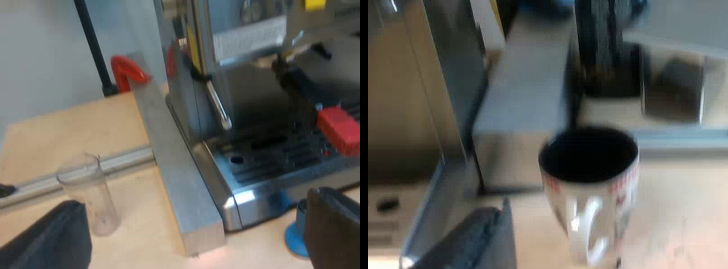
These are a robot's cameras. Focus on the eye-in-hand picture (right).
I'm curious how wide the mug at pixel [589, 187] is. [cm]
Approx. 7.2 centimetres.
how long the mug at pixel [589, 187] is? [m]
Approx. 0.117 metres.
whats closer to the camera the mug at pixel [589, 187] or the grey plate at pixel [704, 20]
The mug.
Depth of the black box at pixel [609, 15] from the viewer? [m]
Approx. 0.603 metres.
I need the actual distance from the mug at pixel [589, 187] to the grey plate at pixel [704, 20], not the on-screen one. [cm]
Approx. 25.8 centimetres.
